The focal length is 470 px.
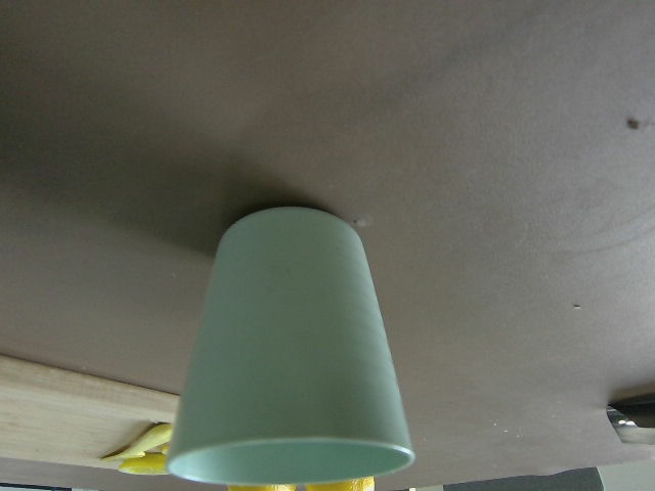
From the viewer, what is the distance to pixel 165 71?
12.4 centimetres

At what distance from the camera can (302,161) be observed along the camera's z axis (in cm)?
15.4

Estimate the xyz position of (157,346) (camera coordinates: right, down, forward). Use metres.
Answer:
(-0.101, 0.060, 0.279)

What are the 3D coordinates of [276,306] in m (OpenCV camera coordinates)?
(-0.015, 0.018, 0.139)

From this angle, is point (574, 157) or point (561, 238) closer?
point (574, 157)

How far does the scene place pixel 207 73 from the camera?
12.5 cm

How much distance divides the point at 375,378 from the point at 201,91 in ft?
0.309

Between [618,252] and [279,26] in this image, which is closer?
[279,26]

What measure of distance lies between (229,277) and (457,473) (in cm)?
74.3

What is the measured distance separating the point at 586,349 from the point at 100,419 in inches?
13.52

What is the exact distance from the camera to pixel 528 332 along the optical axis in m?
0.281

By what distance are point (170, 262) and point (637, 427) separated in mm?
418

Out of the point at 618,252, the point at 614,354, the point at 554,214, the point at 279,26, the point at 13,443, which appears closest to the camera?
the point at 279,26

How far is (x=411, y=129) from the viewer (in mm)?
144

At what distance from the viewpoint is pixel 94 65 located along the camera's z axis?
0.122m

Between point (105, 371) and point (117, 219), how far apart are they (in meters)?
0.178

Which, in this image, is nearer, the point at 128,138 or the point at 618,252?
the point at 128,138

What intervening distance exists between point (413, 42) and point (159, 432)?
1.135 ft

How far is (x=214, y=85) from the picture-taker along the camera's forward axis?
0.422ft

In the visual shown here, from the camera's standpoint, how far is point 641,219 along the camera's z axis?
0.614 feet

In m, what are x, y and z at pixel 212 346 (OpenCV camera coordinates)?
(-0.034, 0.030, 0.138)

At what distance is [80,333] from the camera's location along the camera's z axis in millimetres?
261

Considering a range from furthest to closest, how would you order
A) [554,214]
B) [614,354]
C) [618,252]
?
[614,354] → [618,252] → [554,214]
